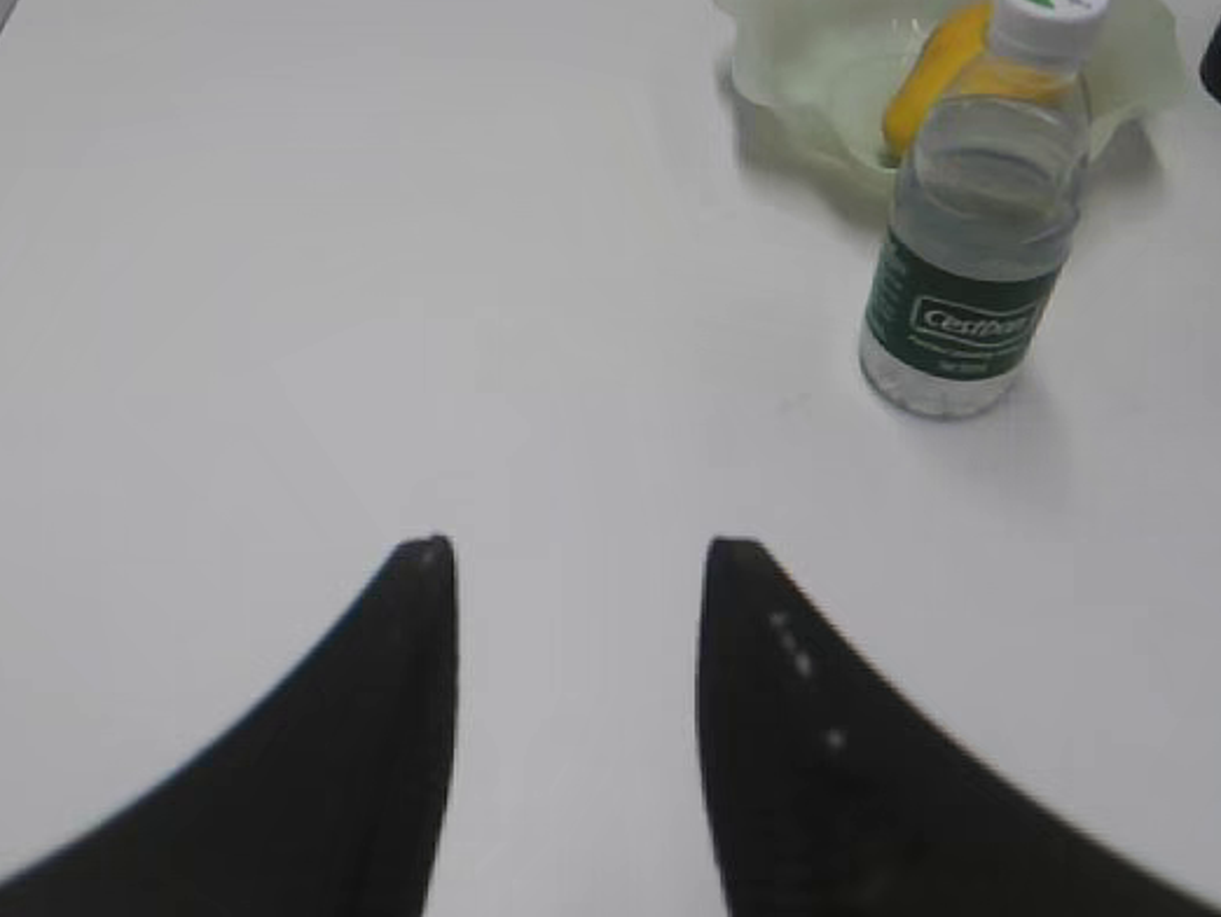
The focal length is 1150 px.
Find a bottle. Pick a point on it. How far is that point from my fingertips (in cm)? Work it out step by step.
Where the fingertips would meet: pixel (572, 617), depth ≈ 12.0 cm
Bottle: pixel (988, 178), depth ≈ 36.7 cm
Ahead = object depth - fingertip depth = 36.7 - 12.0 = 24.7 cm
Right of the fingertips ≈ 13.7 cm
Down from the fingertips ≈ -7.5 cm
Total distance = √(ahead² + right² + down²) = √(24.7² + 13.7² + (-7.5)²) = 29.2 cm
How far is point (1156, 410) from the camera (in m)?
0.444
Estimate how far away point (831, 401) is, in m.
0.450
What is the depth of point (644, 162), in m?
0.551
